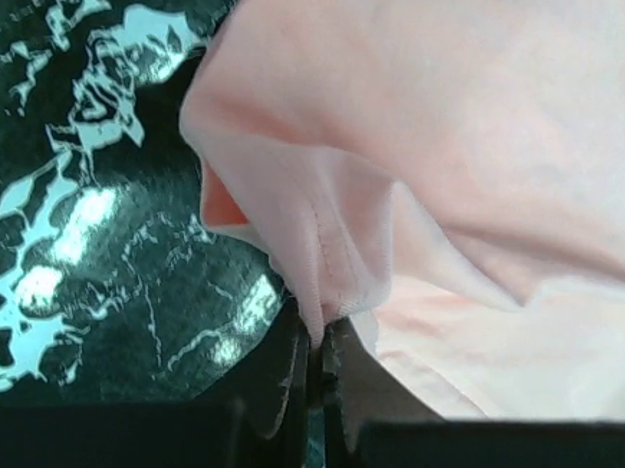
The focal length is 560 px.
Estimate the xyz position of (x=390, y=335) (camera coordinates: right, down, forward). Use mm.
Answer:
(38, 49, 272)

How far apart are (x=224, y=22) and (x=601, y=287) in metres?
0.271

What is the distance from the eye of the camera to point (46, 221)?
183 mm

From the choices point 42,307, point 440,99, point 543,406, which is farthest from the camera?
point 543,406

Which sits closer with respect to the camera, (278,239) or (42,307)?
(278,239)

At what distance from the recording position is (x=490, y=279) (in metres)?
0.282

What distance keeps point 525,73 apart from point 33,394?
9.31 inches

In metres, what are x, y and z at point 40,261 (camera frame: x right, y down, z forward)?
(-0.090, 0.009, 0.187)

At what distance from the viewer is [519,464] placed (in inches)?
1.26

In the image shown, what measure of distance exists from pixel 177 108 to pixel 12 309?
88 mm

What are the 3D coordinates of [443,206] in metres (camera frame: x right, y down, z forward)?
(0.060, -0.013, 0.254)

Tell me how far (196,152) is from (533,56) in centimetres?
15.1

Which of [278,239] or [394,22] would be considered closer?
[278,239]

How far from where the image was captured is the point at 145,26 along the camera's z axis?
0.171 meters

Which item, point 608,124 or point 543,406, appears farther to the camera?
point 543,406

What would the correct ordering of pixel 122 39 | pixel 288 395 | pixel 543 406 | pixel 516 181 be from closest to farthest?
1. pixel 288 395
2. pixel 122 39
3. pixel 516 181
4. pixel 543 406

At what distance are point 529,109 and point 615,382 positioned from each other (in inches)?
9.47

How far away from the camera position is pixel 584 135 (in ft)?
0.896

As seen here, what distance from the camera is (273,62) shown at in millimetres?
194

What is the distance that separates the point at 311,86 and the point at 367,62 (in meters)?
0.024

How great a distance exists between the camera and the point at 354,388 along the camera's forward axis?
0.084m

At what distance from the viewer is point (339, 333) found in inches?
4.38

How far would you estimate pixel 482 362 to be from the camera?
0.313m
